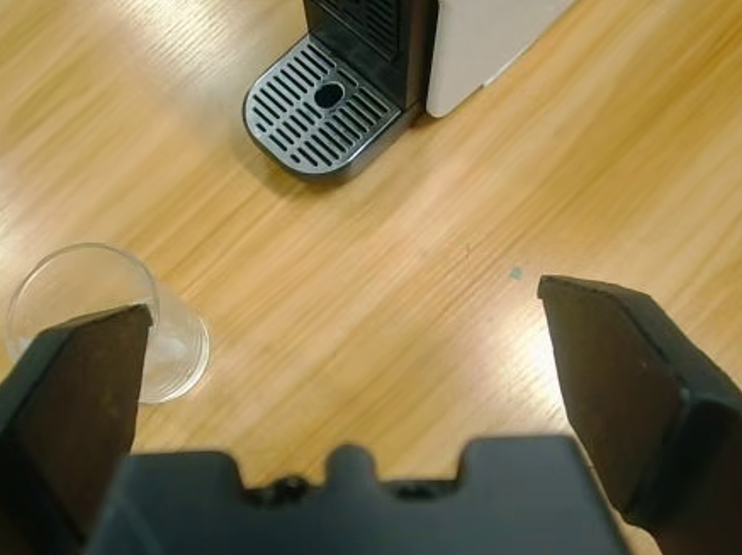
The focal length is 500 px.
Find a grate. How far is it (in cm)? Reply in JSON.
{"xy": [314, 112], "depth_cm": 31.2}
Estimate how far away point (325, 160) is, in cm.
30.5
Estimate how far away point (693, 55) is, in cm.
33.1
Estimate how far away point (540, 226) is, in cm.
31.4
